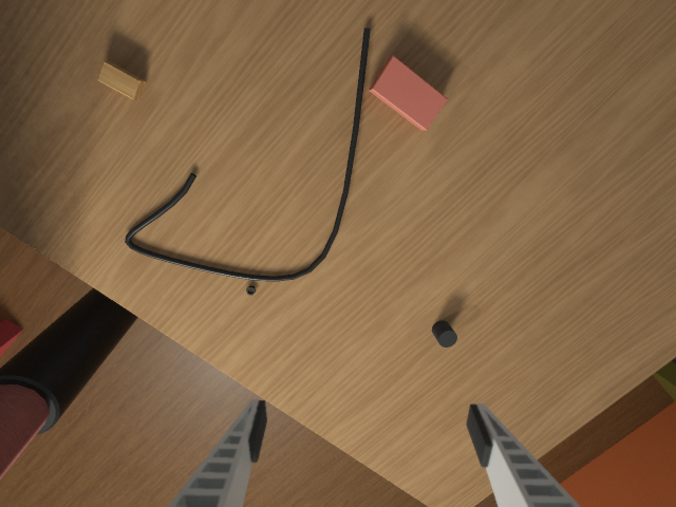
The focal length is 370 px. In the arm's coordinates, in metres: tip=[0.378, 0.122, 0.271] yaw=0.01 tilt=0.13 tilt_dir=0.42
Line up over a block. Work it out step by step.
Block: at (408, 93)
Spot straight below the gripper: (322, 220)
Gap right in the image ≈ 0.083 m
Gap up in the image ≈ 0.128 m
Image right, in the arm's axes = (cos(yaw), sin(yaw)) = (cos(0.01), sin(0.01)) = (1.000, 0.010)
Image up, in the arm's axes = (-sin(yaw), cos(yaw)) = (-0.010, 1.000)
Move = gap right × image right + gap up × image up = 0.083 × (1.000, 0.010) + 0.128 × (-0.010, 1.000) = (0.082, 0.129) m
Goal = tip + move = (0.378, 0.122) + (0.082, 0.129) = (0.460, 0.251) m
Distance to move = √(0.082² + 0.129²) = 0.153 m
Lined up before moving (within 0.02 m)? 0.153 ≥ 0.02, so no
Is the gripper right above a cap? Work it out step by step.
Cap: at (444, 334)
Spot straight below the gripper: (322, 220)
Gap right in the image ≈ 0.146 m
Gap up in the image ≈ -0.140 m
Image right, in the arm's axes = (cos(yaw), sin(yaw)) = (cos(0.01), sin(0.01)) = (1.000, 0.010)
Image up, in the arm's axes = (-sin(yaw), cos(yaw)) = (-0.010, 1.000)
Move = gap right × image right + gap up × image up = 0.146 × (1.000, 0.010) + (-0.140) × (-0.010, 1.000) = (0.147, -0.139) m
Goal = tip + move = (0.378, 0.122) + (0.147, -0.139) = (0.525, -0.017) m
Distance to move = √(0.147² + (-0.139)²) = 0.202 m
Lined up (within 0.02 m)? 0.202 ≥ 0.02, so no
